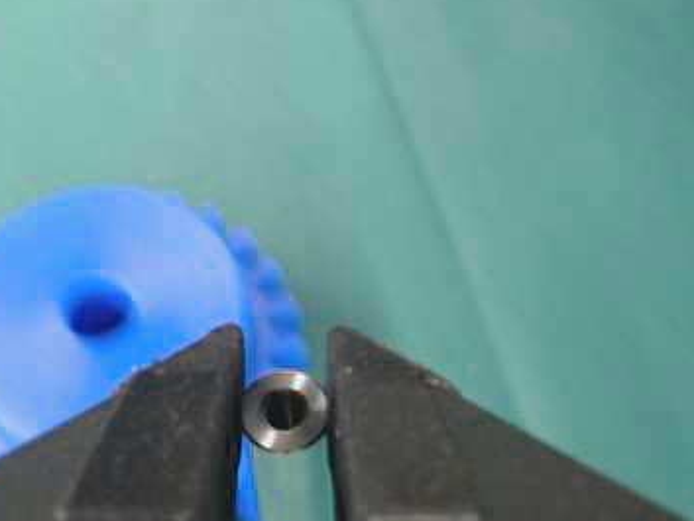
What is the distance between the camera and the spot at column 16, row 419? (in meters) approximately 0.235 m
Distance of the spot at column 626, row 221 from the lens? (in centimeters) approximately 31.2 cm
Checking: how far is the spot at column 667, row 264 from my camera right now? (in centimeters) approximately 30.5 cm
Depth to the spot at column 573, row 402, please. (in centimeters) approximately 28.5 cm
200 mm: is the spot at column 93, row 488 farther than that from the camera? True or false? false
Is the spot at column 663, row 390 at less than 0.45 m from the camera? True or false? true
